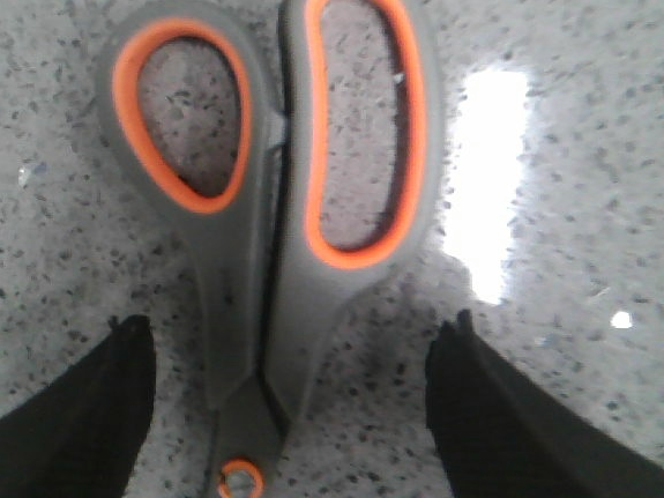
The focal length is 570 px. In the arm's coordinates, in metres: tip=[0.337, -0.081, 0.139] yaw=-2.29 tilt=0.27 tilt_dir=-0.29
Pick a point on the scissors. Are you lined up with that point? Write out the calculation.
Scissors: pixel (273, 310)
Spot straight below the gripper: (298, 338)
Error right in the picture ≈ -0.006 m
Error up in the picture ≈ 0.005 m
Picture right, in the arm's axes = (cos(yaw), sin(yaw)) = (cos(-2.29), sin(-2.29)) = (-0.659, -0.752)
Picture up, in the arm's axes = (-sin(yaw), cos(yaw)) = (0.752, -0.659)
Move = error right * picture right + error up * picture up = -0.006 * (-0.659, -0.752) + 0.005 * (0.752, -0.659) = (0.008, 0.001) m
New position = tip + move = (0.337, -0.081) + (0.008, 0.001) = (0.345, -0.080) m
Distance to move = sqrt(0.008^2 + 0.001^2) = 0.008 m
Lined up (within 0.02 m)? 0.008 < 0.02, so yes
